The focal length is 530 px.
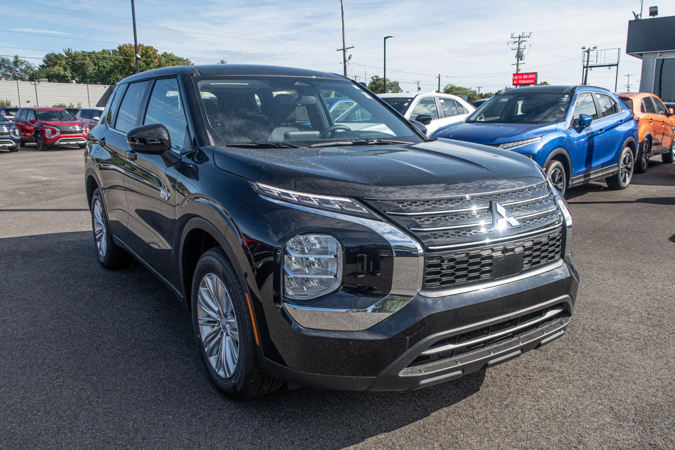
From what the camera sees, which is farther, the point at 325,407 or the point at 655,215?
the point at 655,215

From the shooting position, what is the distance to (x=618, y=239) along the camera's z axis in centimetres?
638

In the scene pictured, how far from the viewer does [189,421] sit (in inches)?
109

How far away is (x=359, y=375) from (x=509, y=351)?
786 millimetres

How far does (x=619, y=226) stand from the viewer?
705 centimetres

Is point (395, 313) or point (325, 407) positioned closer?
point (395, 313)

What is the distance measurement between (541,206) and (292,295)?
143 cm

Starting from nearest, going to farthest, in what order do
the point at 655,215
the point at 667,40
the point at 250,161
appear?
1. the point at 250,161
2. the point at 655,215
3. the point at 667,40

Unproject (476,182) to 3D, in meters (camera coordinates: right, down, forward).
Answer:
(0.69, -0.21, 2.66)

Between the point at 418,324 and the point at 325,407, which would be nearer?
the point at 418,324

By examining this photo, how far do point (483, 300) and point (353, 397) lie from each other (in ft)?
3.33

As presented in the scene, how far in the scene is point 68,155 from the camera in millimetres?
20359

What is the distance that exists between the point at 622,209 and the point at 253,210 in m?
7.39

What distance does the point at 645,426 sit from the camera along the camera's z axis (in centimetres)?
266

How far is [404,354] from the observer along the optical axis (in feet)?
7.70

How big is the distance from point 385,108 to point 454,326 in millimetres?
2421

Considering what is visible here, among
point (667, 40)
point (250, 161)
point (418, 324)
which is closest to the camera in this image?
point (418, 324)

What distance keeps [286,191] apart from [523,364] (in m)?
1.95

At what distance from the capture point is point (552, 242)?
284cm

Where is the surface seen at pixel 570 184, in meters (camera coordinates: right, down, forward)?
(3.56, -0.62, 8.15)

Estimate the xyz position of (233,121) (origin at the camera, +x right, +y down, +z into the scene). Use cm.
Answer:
(-67, -66, 341)

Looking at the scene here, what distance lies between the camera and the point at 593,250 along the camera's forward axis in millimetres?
5918

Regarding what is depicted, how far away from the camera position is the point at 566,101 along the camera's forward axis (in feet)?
27.6
